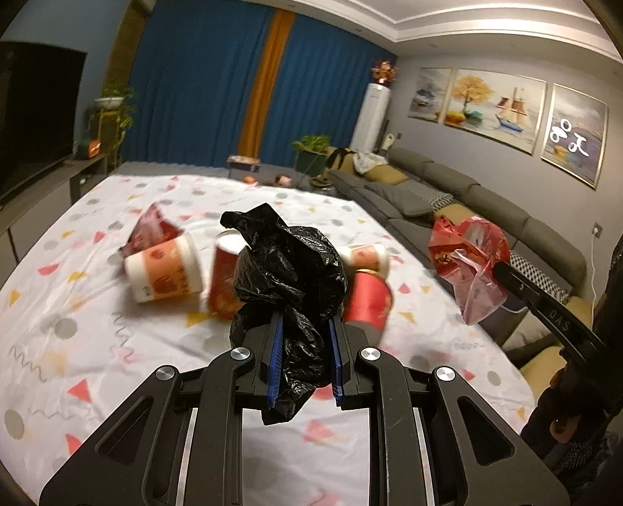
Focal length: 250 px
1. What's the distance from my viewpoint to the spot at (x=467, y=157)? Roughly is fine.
201 cm
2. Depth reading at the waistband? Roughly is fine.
I don't see any waistband in this image.
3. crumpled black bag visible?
yes
